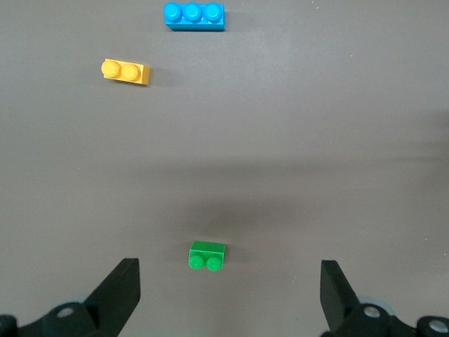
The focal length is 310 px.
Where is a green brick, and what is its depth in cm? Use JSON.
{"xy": [207, 254], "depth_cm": 55.9}
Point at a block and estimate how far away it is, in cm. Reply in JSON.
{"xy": [191, 16], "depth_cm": 47.0}
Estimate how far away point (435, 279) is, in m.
0.613
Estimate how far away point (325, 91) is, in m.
0.546
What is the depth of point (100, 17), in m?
0.518
